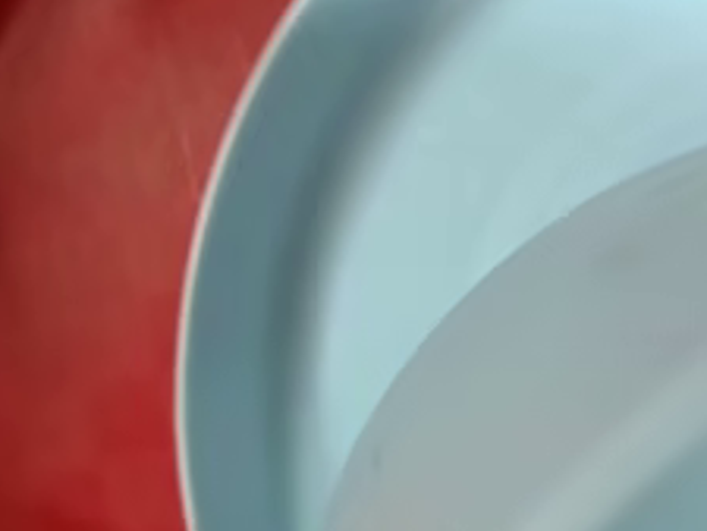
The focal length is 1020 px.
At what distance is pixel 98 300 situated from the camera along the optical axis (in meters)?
0.165

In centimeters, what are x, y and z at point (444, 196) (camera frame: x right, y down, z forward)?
(1.3, -1.0, 14.6)

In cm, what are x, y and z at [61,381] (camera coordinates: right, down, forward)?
(-4.8, 1.9, 16.5)

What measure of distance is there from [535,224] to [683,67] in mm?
29

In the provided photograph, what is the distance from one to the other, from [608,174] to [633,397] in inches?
1.22

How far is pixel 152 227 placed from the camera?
164mm

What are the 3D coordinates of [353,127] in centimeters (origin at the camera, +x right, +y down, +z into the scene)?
(0.0, -2.0, 14.5)

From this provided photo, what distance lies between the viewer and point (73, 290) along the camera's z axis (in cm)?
16.6

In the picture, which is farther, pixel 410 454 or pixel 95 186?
pixel 95 186

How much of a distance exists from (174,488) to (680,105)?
0.308 feet

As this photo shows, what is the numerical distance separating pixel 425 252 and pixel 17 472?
3.05 inches

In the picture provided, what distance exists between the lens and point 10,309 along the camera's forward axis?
0.551ft

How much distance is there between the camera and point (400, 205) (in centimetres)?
14.6

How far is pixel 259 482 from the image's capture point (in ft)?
0.472

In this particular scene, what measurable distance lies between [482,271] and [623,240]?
2.0 cm

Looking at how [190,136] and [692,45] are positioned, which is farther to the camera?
[190,136]

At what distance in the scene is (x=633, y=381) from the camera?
13.8 centimetres

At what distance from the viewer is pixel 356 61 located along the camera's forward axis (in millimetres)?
142

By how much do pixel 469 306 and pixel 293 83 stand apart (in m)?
0.040

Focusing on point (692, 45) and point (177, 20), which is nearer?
point (692, 45)

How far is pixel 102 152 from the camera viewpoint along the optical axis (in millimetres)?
167
